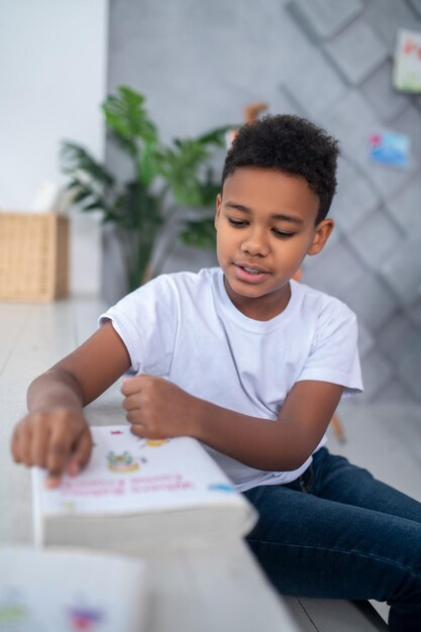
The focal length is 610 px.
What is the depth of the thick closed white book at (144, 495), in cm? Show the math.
Endpoints: (33, 512), (256, 512)
True size ≈ 15.8 cm
Apparent size = 256 - 33 = 223 px
Distance = focal length × true size / apparent size = 610 × 15.8 / 223 = 43.2 cm
